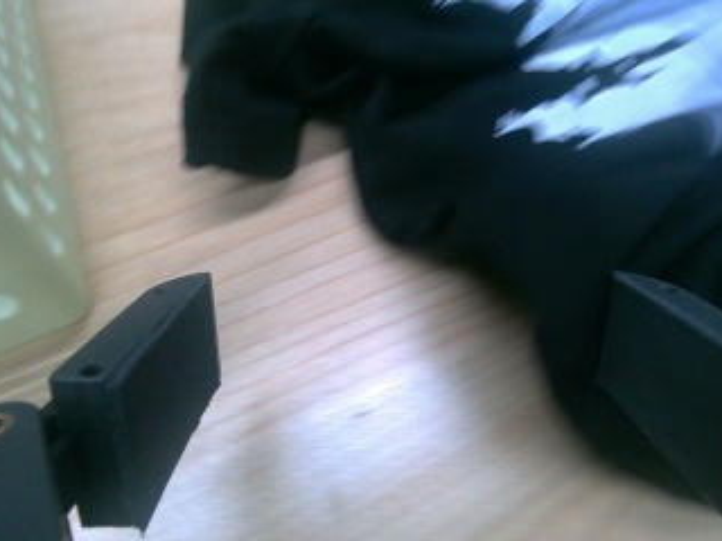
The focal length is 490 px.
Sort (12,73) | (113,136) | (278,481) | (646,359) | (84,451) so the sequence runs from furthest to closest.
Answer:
(113,136) > (12,73) > (278,481) > (646,359) > (84,451)

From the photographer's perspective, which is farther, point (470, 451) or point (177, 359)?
point (470, 451)

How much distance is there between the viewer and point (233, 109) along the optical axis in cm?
13.7

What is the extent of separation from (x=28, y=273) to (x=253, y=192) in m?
0.068

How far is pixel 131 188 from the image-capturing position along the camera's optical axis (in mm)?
161

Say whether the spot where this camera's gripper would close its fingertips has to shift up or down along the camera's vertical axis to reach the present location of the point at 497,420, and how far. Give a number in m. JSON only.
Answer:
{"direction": "down", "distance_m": 0.030}

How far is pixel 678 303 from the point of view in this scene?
81 mm

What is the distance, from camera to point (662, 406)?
8.0 centimetres

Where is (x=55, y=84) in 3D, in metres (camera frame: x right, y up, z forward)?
(-0.119, 0.073, 0.189)

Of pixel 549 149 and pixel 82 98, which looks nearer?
pixel 549 149

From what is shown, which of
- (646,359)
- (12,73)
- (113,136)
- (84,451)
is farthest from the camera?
(113,136)

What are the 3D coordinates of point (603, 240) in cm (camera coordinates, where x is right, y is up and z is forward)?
(5.1, 0.6, 10.2)

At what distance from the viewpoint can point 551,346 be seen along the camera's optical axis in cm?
10.0

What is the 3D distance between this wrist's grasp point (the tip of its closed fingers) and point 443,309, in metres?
0.028

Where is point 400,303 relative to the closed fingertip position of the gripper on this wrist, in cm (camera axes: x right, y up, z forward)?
(0.2, -0.2, 2.5)

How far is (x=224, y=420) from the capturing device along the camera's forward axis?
0.121 m

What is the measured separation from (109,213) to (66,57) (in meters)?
0.090

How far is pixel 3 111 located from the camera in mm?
123

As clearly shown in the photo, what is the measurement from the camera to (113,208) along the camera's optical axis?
157mm

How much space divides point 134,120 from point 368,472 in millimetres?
147

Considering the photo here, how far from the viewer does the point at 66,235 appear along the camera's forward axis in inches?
5.31

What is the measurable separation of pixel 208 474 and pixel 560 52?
178 mm

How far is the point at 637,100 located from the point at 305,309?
0.438 feet

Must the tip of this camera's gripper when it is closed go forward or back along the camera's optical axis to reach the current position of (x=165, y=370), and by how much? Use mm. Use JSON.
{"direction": "back", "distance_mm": 38}

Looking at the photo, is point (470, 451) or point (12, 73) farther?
point (12, 73)

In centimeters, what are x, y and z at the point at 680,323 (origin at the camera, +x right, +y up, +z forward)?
(5.0, -0.8, 7.7)

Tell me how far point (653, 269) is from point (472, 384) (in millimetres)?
50
